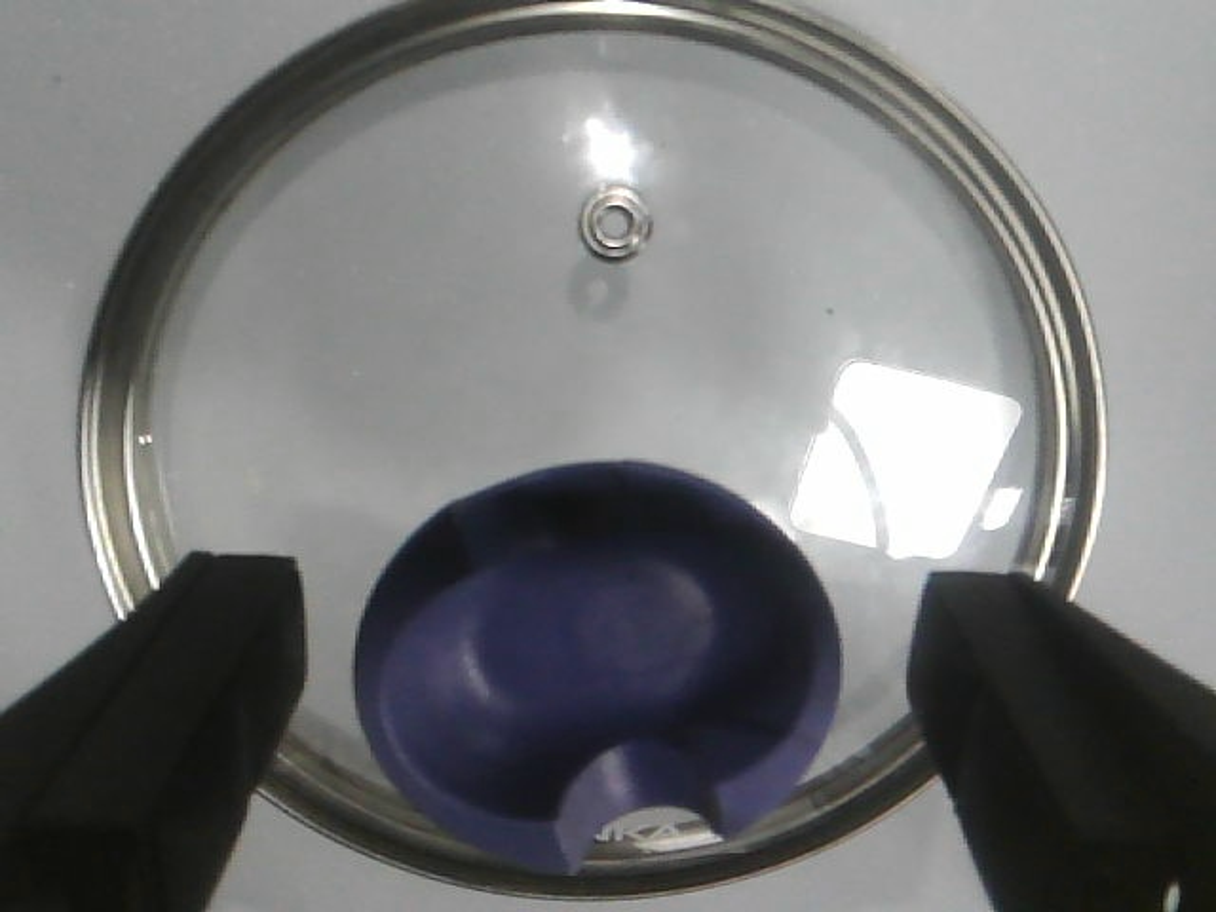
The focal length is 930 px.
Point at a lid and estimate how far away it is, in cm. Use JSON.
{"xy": [500, 238], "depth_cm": 15.7}
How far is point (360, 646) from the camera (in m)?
0.12
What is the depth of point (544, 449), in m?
0.17
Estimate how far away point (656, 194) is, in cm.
15.5
